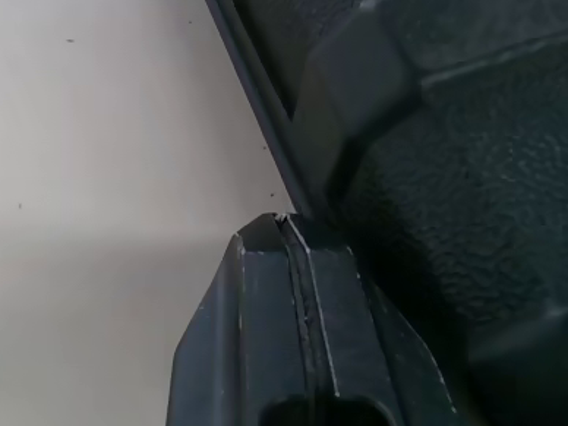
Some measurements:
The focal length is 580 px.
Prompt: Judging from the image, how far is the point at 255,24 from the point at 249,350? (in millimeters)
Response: about 55 millimeters

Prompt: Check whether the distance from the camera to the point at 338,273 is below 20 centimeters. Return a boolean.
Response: true

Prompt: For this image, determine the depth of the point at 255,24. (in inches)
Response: about 3.7 inches

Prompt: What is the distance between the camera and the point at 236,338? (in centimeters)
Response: about 6.3 centimeters

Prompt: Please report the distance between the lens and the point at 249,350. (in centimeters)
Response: about 6.1 centimeters

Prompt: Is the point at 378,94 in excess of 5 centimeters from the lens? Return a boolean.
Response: true

